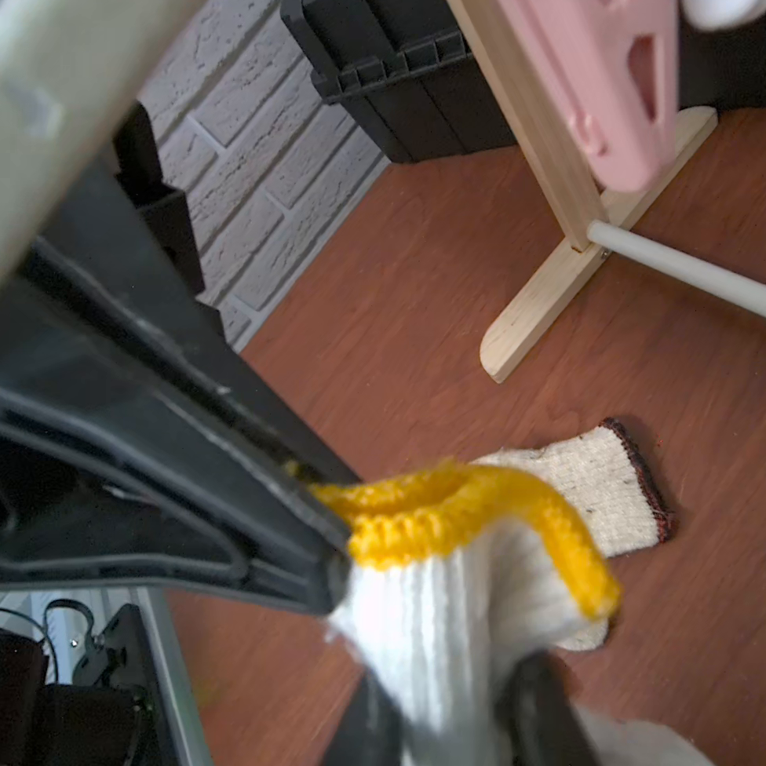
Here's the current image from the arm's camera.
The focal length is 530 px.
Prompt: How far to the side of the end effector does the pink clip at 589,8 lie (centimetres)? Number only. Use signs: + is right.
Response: 2.0

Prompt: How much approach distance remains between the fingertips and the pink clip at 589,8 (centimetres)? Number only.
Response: 4.0

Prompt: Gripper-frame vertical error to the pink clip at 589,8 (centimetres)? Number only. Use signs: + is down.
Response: -9.8

